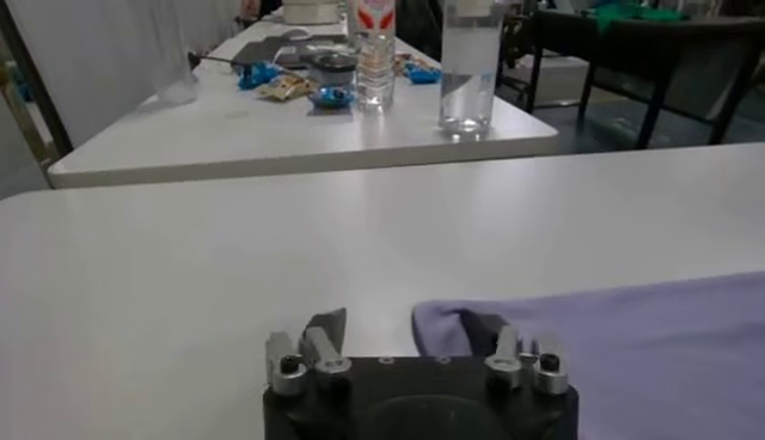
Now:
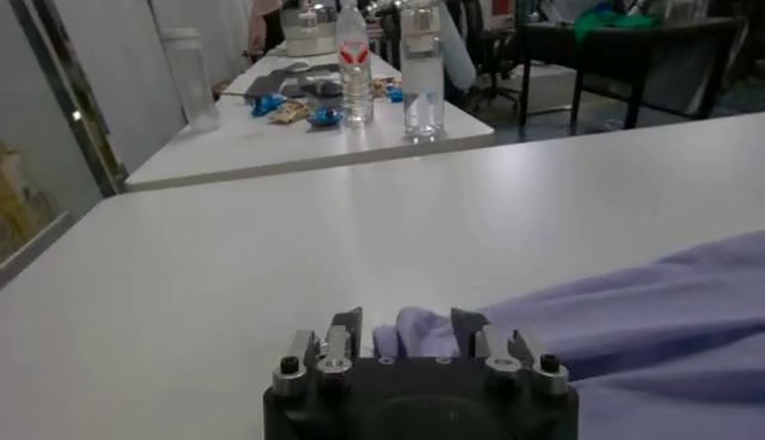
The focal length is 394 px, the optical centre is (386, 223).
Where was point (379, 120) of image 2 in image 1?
[401, 105]
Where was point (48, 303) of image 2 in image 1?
out of view
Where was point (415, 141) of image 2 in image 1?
[455, 139]
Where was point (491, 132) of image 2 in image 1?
[555, 134]
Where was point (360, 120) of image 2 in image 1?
[376, 103]
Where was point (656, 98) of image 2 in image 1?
[678, 101]
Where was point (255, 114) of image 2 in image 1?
[242, 86]
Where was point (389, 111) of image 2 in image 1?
[413, 95]
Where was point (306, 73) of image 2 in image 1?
[306, 42]
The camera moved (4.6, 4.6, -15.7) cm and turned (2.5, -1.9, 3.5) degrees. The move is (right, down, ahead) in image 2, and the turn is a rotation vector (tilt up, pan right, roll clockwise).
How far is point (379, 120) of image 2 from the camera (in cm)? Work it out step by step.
Match in image 1: (401, 105)
Lens distortion: small
Without the rotation = (401, 105) rotated by (-2.5, 1.9, -3.5) degrees = (407, 122)
Parallax in x = 407 − 379 = 28 px
Pixels from centre = 407 − 386 = 21 px
Depth = (focal length × move right − pixels from centre × move ahead) / parallax = (394 × 4.6 − 21 × (-15.7)) / 28 = (1812.4 − (-329.7)) / 28 = 2142.1 / 28 = 76.5 cm
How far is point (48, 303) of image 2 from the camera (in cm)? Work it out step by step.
Match in image 1: out of view, so can't triangulate
Depth by eye ≈ 33.9 cm
